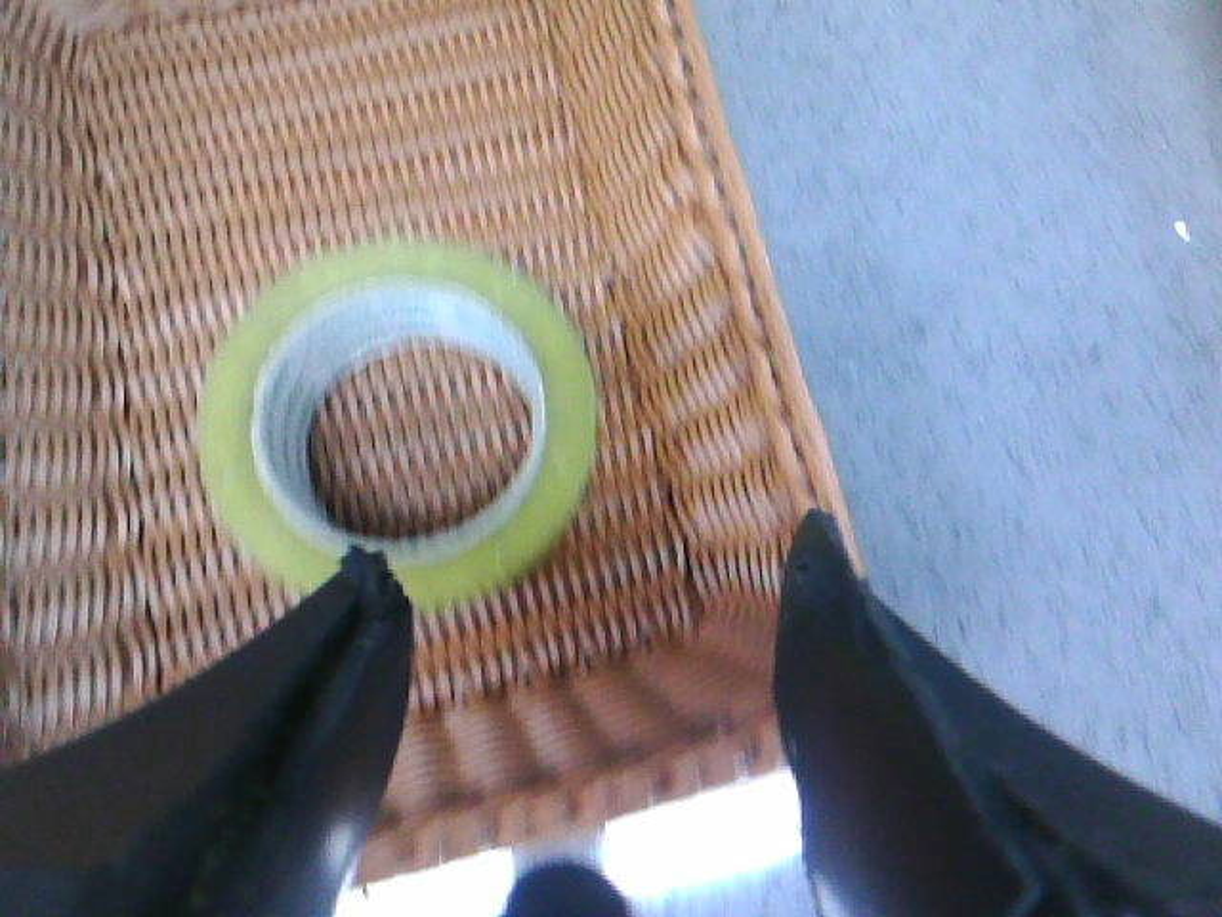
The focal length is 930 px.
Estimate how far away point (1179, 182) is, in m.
0.368
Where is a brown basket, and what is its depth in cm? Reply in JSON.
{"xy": [193, 148], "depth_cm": 34.1}
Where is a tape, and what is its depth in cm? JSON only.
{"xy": [358, 304], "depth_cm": 27.6}
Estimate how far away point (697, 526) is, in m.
0.303
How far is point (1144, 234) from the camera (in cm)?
36.2
